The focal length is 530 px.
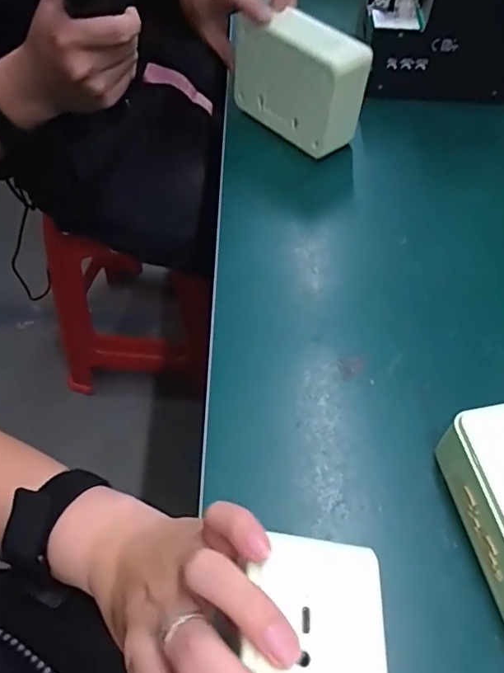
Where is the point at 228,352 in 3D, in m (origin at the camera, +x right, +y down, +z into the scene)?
(-0.019, 0.013, 0.435)

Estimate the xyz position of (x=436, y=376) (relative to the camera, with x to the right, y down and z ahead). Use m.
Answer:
(0.146, 0.032, 0.424)

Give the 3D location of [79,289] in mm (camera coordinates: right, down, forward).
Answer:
(-398, -109, 1233)

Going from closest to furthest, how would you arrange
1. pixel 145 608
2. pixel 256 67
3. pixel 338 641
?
pixel 338 641, pixel 145 608, pixel 256 67

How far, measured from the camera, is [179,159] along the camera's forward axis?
756mm

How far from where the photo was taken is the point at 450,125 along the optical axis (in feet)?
2.04

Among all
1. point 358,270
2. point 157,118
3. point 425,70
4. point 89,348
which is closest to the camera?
point 358,270

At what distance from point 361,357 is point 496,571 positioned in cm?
17.7

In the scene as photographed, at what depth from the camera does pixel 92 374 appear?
3.983ft

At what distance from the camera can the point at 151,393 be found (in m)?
1.26

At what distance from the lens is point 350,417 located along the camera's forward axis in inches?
15.92

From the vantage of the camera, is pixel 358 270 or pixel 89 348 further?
pixel 89 348

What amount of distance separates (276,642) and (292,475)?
19.5 cm

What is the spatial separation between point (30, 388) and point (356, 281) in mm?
999

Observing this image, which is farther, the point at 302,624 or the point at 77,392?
the point at 77,392

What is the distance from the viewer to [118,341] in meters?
1.10

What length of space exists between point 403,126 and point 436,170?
0.257 ft

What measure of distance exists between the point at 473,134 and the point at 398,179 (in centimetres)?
12.8

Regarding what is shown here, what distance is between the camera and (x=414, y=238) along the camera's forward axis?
51.3cm

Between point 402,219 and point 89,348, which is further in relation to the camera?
point 89,348

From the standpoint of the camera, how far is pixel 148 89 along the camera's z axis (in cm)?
78.0

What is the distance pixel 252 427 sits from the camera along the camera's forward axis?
0.40 metres

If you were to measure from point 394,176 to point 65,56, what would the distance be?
33.6cm
